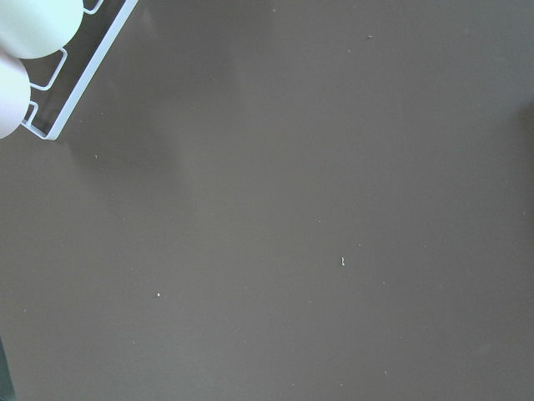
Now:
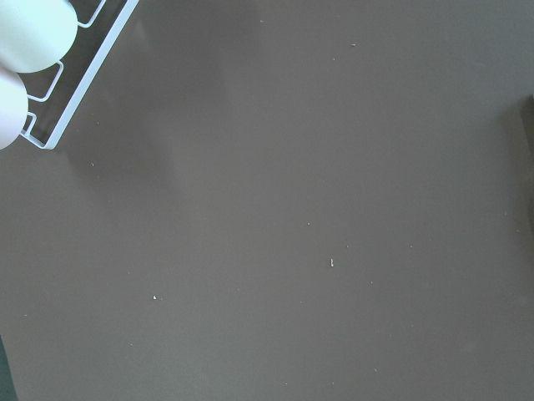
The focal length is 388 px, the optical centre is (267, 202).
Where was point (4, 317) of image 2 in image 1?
[3, 313]
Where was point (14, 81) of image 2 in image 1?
[16, 68]
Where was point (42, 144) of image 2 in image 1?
[44, 134]
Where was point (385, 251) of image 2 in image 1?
[398, 250]
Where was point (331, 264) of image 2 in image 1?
[342, 263]
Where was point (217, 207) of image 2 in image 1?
[225, 203]
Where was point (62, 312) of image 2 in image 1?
[63, 308]
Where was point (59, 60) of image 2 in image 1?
[62, 47]
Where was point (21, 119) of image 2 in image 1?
[22, 108]
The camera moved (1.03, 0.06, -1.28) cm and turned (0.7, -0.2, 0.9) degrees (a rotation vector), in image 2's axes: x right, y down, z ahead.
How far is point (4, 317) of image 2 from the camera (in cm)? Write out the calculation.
Match in image 1: (3, 313)
Lens distortion: small
Without the rotation = (3, 313) rotated by (-0.7, 0.2, -0.9) degrees = (6, 322)
Parallax in y = 322 - 317 = 5 px, too small to triangulate
Depth: about 42.5 cm
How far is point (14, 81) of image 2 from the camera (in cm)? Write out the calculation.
Match in image 1: (16, 68)
Lens distortion: small
Without the rotation = (16, 68) rotated by (-0.7, 0.2, -0.9) degrees = (17, 77)
Parallax in y = 77 - 81 = -4 px, too small to triangulate
Depth: about 30.2 cm
